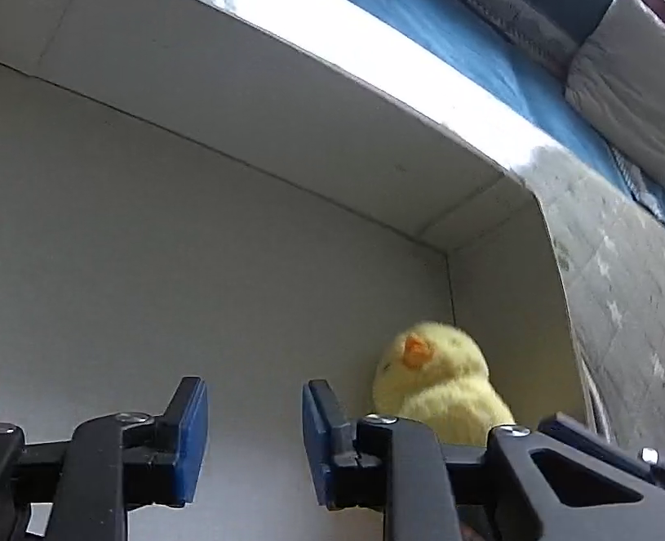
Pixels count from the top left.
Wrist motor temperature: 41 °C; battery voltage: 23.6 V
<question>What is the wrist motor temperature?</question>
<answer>41 °C</answer>
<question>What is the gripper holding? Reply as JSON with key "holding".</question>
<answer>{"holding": null}</answer>
<question>Am I right that point (523,20) is closer to the camera than the duck at (431,379), or not? Answer yes or no.</question>
<answer>no</answer>
<question>What depth would a depth sensor at the camera report for point (617,418)? I need it in inches. Reply in plain English.</question>
<answer>15.3 inches from the camera.</answer>
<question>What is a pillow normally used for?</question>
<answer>Resting your head on</answer>
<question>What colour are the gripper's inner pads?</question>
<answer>Blue</answer>
